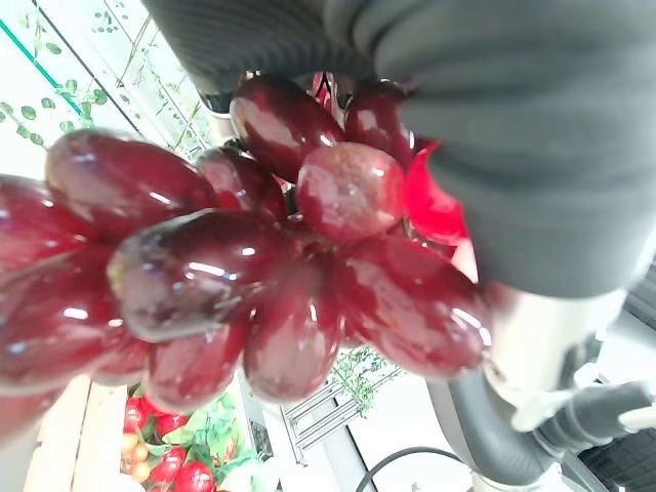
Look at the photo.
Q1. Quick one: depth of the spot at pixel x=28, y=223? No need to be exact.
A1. about 3 inches

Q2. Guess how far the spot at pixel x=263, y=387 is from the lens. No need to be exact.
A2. about 3 inches

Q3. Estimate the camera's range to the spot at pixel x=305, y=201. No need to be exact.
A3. about 3 inches

